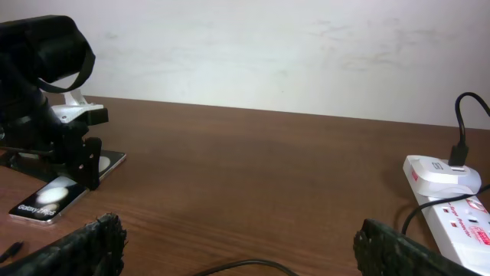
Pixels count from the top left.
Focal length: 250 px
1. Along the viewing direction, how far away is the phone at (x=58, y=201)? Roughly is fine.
About 348 mm.
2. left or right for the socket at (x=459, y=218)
Right.
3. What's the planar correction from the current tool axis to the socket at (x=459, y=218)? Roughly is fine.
Right by 248 mm and down by 131 mm.
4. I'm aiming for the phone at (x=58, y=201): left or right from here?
Left.
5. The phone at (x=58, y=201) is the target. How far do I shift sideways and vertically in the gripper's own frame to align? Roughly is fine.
Left by 262 mm and down by 156 mm.
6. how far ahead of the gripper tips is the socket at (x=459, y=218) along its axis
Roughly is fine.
About 148 mm.
